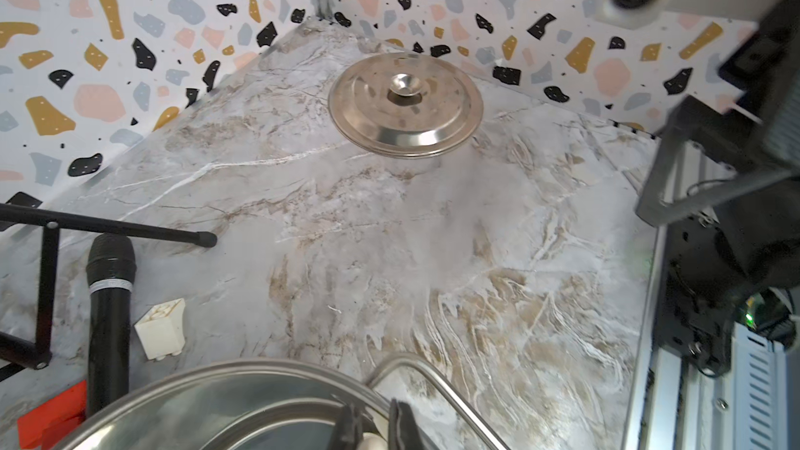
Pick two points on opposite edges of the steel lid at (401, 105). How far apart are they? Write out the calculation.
Physical size: about 26.4 cm
Edge pixels: (329, 105), (483, 105)
Apparent size = 483 - 329 = 154 px
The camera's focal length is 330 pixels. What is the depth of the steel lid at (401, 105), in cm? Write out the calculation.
Depth = focal length * physical size / apparent size = 330 * 26.4 / 154 = 56.6 cm
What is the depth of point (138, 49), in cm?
48.5
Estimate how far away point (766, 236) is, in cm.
29.4
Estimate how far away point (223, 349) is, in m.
0.353
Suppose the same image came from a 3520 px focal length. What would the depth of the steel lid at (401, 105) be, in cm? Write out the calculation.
Depth = focal length * physical size / apparent size = 3520 * 26.4 / 154 = 603.4 cm
